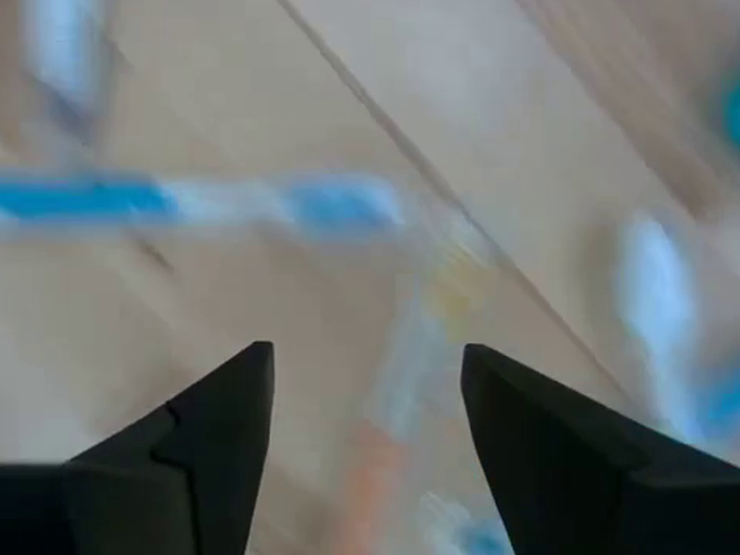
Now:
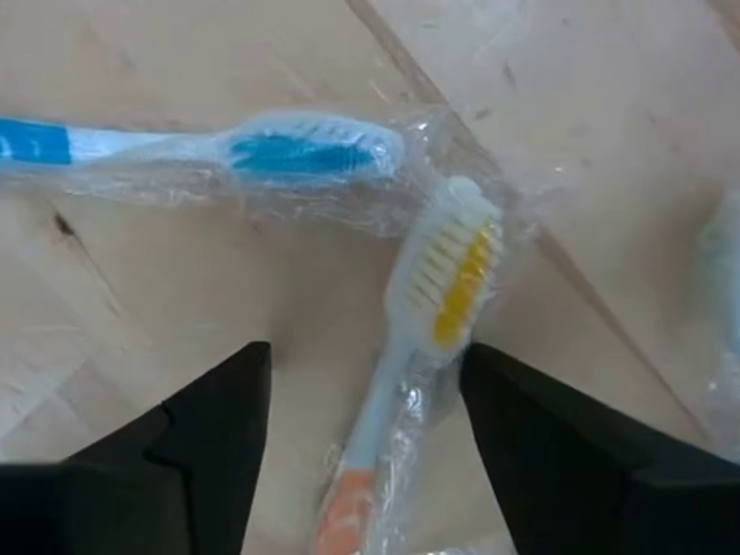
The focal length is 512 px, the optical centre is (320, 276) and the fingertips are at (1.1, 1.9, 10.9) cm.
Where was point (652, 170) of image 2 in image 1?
[567, 207]
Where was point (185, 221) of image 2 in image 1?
[250, 252]
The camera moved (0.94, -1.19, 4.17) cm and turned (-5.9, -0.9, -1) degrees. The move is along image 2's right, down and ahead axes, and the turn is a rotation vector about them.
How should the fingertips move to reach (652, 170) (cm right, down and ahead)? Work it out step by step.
In image 1: (567, 207)
Lens distortion: small
Without the rotation = (567, 207) rotated by (5.9, 0.9, 1) degrees = (584, 156)
Shift in x = 584 − 652 = -68 px
Pixels from centre = 584 − 320 = 264 px
Depth = (focal length × move right − pixels from centre × move ahead) / shift = (512 × 0.94 − 264 × 4.17) / (-68) = (481.28 − 1100.88) / (-68) = -619.6 / (-68) = 9.1 cm
Right of the camera = (x − centre x) × depth / focal length = (652 − 320) × 9.1 / 512 = 5.9 cm
Down from the camera = (y − centre y) × depth / focal length = (170 − 276) × 9.1 / 512 = -1.9 cm
Offset = (right, down, depth) − fingertips = (5.9, -1.9, 9.1) − (1.1, 1.9, 10.9) = (4.8, -3.8, -1.8) cm
Between the fingers? no
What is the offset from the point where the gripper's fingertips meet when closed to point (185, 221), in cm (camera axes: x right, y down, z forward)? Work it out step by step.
In image 1: (250, 252)
Lens distortion: small
Without the rotation = (250, 252) rotated by (5.9, 0.9, 1) degrees = (258, 198)
Shift in x = 258 − 185 = 73 px
Pixels from centre = 258 − 320 = -62 px
Depth = (focal length × move right − pixels from centre × move ahead) / shift = (512 × 0.94 − (-62) × 4.17) / 73 = (481.28 − (-258.54)) / 73 = 739.82 / 73 = 10.1 cm
Right of the camera = (x − centre x) × depth / focal length = (185 − 320) × 10.1 / 512 = -2.7 cm
Down from the camera = (y − centre y) × depth / focal length = (221 − 276) × 10.1 / 512 = -1.1 cm
Offset = (right, down, depth) − fingertips = (-2.7, -1.1, 10.1) − (1.1, 1.9, 10.9) = (-3.8, -3.0, -0.8) cm
Between the fingers? no
